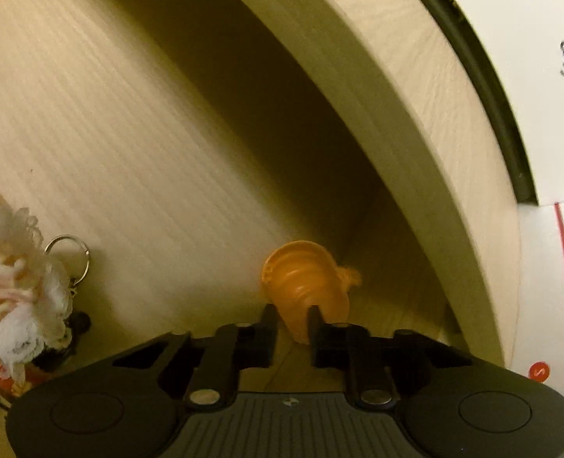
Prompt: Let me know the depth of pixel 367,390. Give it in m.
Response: 0.055 m

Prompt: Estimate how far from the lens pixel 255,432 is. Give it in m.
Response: 0.045 m

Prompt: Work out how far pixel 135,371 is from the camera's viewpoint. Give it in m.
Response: 0.059 m

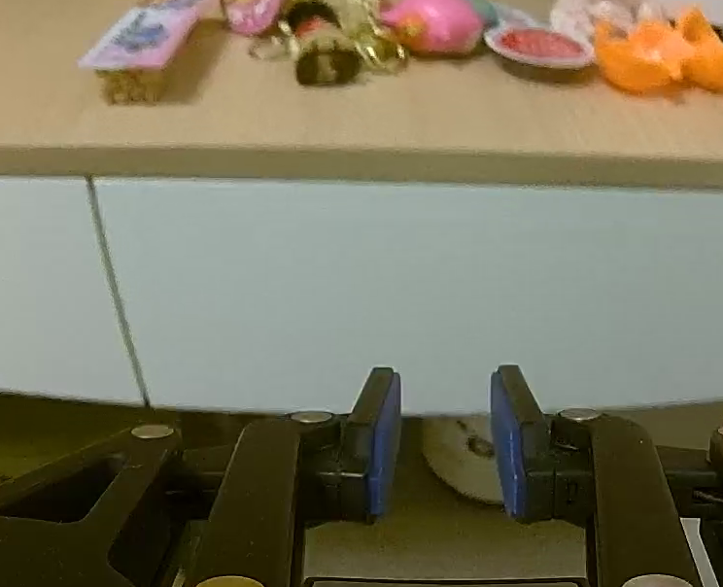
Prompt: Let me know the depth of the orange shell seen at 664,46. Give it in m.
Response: 0.351 m

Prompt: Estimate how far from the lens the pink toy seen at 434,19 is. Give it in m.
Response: 0.361 m

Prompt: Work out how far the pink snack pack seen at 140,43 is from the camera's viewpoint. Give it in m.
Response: 0.339 m

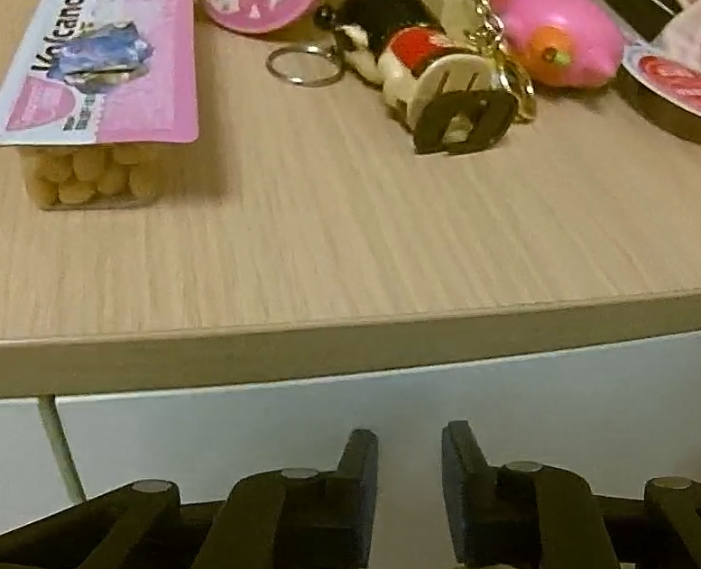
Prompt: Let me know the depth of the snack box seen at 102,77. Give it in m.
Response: 0.143 m

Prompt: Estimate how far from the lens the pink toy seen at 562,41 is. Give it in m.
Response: 0.208 m

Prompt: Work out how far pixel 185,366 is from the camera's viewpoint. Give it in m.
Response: 0.134 m

